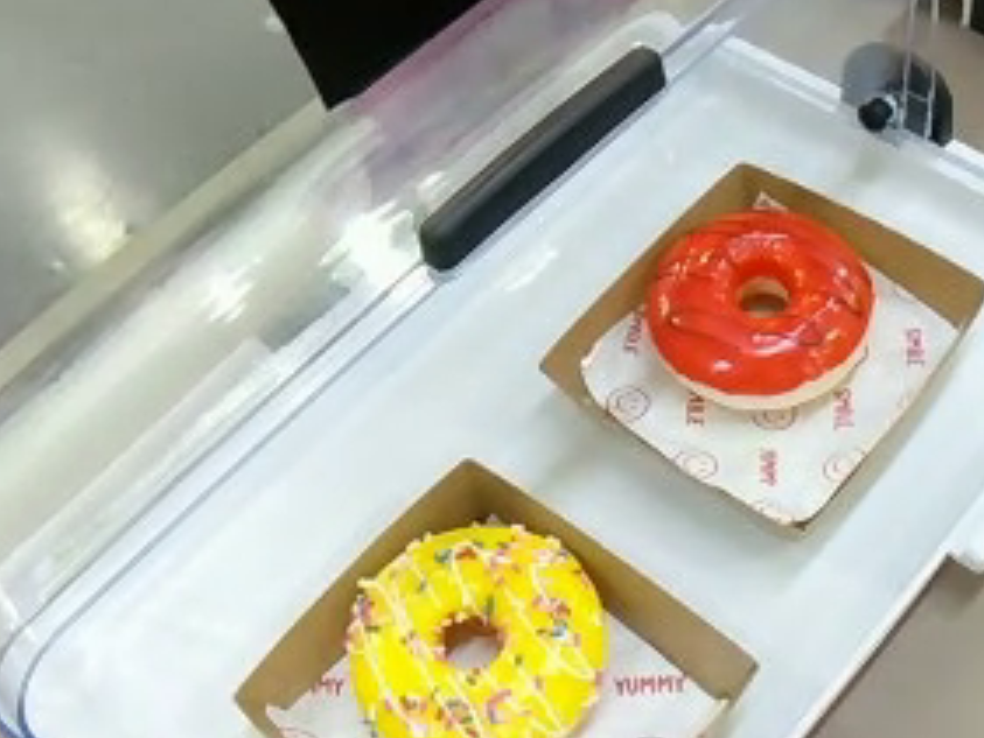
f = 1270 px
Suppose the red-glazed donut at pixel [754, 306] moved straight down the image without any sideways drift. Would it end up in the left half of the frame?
No
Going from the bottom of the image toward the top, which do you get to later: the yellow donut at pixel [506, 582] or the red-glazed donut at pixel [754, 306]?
The red-glazed donut
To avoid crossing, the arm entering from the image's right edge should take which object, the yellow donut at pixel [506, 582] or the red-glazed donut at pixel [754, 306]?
The red-glazed donut
